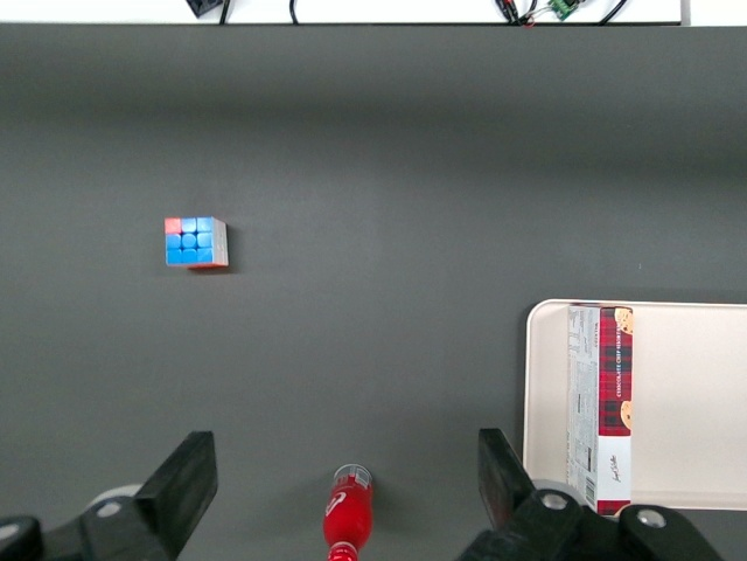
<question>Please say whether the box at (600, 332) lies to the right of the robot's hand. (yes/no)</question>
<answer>Yes.</answer>
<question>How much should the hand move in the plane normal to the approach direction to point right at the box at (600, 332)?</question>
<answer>Right by 263 millimetres, down by 54 millimetres.</answer>
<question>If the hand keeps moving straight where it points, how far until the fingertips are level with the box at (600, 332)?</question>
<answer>Approx. 332 millimetres.</answer>
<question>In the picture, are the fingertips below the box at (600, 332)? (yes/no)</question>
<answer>Yes.</answer>
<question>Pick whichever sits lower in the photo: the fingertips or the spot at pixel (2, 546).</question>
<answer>The spot at pixel (2, 546).</answer>
